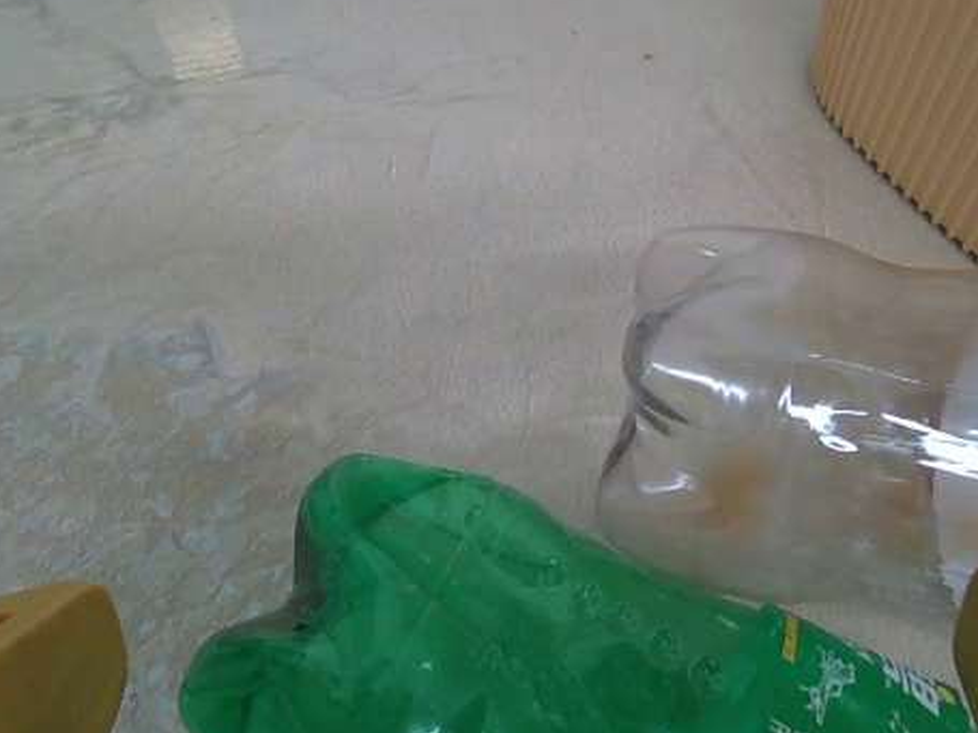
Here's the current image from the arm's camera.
To line up on the green bottle @ (469, 665), the camera view shows the gripper should go down.
The estimated depth of the green bottle @ (469, 665) from the camera is four inches.
